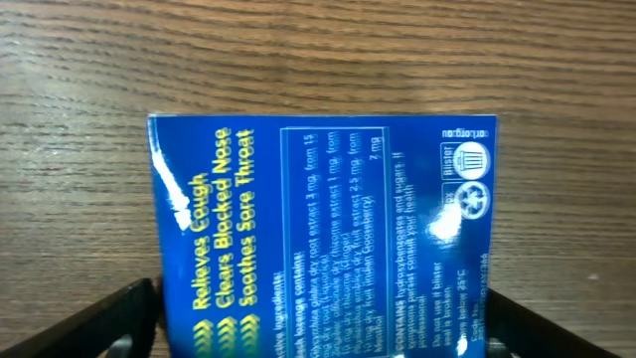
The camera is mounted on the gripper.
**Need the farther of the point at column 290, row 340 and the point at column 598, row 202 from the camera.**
The point at column 598, row 202.

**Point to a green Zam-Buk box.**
I can't tell, because I don't see any green Zam-Buk box.

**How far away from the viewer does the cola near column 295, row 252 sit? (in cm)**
The camera can't see the cola from here.

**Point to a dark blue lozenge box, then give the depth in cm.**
column 323, row 239, 7.8 centimeters

